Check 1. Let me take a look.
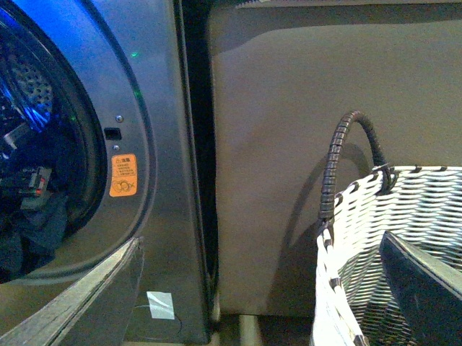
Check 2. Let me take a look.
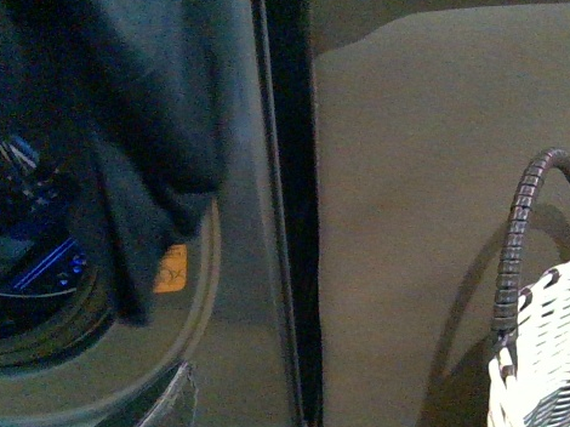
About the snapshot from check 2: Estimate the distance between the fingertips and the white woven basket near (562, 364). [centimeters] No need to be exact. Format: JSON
{"answer_cm": 25}

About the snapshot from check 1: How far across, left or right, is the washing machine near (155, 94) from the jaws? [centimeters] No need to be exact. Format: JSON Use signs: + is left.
{"left_cm": 8}

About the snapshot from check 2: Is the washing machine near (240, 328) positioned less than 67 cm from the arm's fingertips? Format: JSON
{"answer": true}

